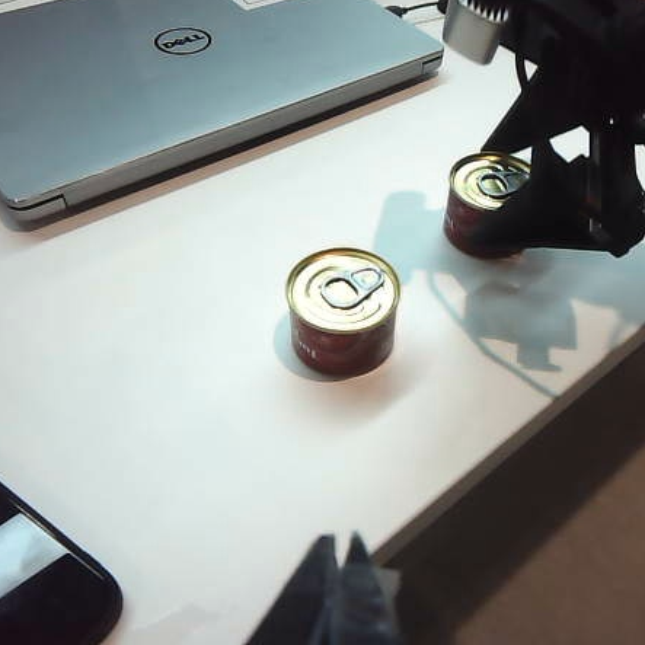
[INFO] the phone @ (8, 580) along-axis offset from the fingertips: 9.4 cm
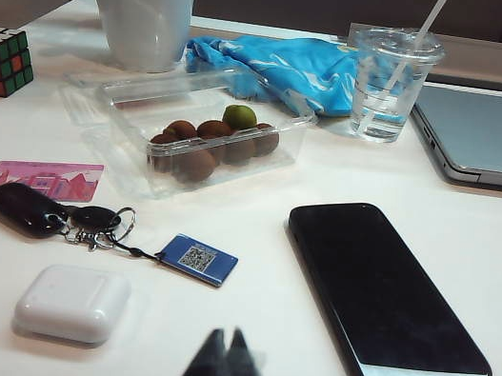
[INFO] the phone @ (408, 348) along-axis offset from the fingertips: 10.9 cm
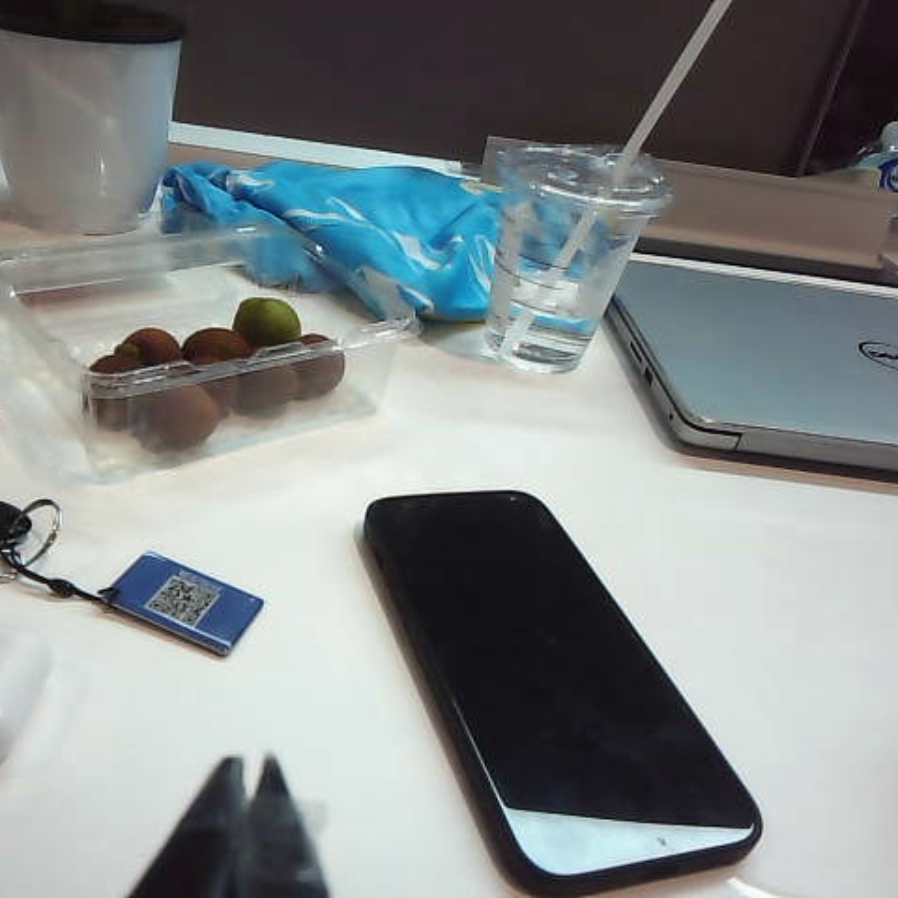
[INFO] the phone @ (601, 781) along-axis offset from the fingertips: 11.0 cm
